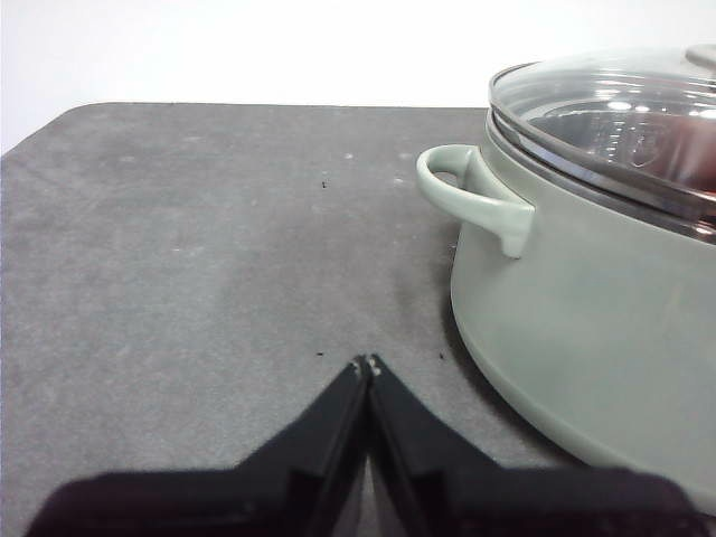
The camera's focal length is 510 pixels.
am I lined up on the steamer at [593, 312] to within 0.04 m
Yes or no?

No.

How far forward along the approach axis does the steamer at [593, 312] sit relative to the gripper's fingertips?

Measured along the approach axis, the fingertips are short of the steamer at [593, 312] by 6.0 cm.

